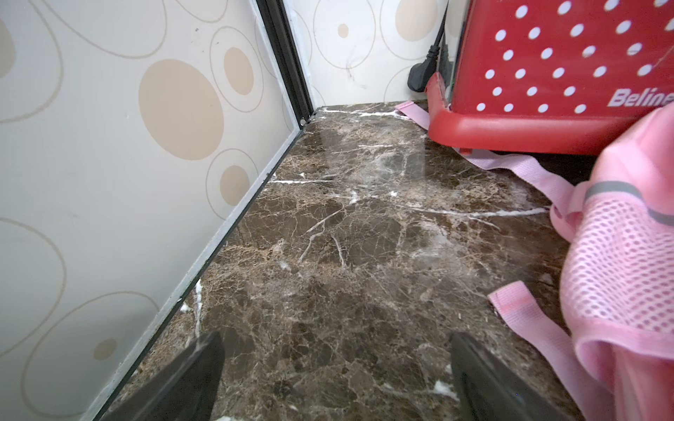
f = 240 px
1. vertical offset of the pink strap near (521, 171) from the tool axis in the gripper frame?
It's 2.3 centimetres up.
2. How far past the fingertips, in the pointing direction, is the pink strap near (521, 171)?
Something like 13.6 centimetres.
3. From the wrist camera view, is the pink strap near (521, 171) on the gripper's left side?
no
